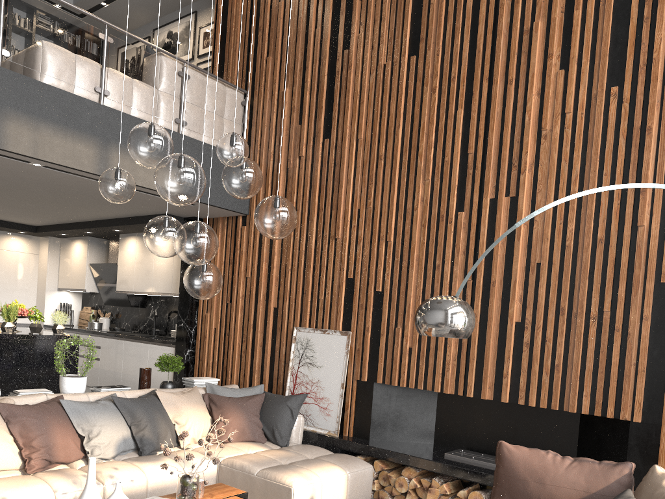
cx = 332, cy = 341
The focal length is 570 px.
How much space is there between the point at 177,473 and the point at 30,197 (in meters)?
3.90

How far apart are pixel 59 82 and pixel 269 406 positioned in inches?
129

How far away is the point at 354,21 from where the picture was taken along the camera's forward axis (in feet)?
17.8

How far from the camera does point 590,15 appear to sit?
4110 millimetres

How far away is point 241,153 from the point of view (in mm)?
2833

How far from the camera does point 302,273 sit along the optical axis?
5.80 m

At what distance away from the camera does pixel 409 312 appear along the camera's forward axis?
196 inches

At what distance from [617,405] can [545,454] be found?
1.03 metres

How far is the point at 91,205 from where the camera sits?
6.48 m

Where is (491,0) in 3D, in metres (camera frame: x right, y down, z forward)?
(1.28, -2.74, 4.57)

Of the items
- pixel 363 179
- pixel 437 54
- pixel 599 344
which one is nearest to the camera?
pixel 599 344

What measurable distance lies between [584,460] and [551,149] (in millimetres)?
2365

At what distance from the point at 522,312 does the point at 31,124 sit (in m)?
4.10

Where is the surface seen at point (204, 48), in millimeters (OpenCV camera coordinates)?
(-1704, -3920, 7590)

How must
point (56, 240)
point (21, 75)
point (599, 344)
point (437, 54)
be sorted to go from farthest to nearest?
1. point (56, 240)
2. point (437, 54)
3. point (21, 75)
4. point (599, 344)

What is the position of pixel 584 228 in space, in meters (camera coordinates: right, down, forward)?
(1.83, -0.82, 4.12)

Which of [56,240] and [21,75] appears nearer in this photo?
[21,75]

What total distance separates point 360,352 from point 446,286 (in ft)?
3.45

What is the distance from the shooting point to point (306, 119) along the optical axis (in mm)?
5793

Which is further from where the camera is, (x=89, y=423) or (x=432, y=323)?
(x=89, y=423)

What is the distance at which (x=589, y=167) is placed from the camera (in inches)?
162

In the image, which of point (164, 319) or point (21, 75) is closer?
point (21, 75)

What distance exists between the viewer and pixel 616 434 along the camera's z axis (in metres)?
4.08
